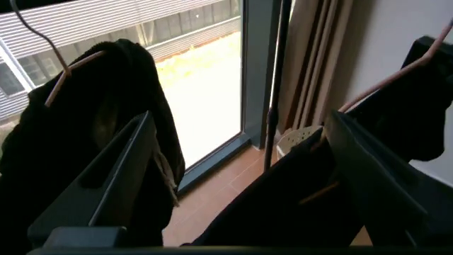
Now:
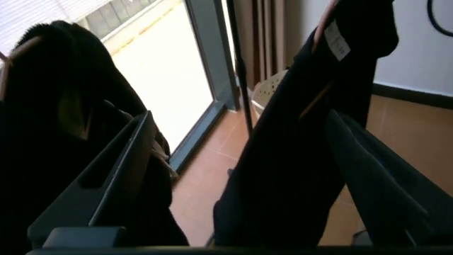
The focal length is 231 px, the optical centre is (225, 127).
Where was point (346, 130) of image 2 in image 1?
on the gripper
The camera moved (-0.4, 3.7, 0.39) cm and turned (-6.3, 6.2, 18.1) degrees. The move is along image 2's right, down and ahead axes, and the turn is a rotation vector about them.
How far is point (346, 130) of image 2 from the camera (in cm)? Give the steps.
Same point in image 1: it moves with the camera, so can't triangulate
Depth by eye ≈ 13.0 cm
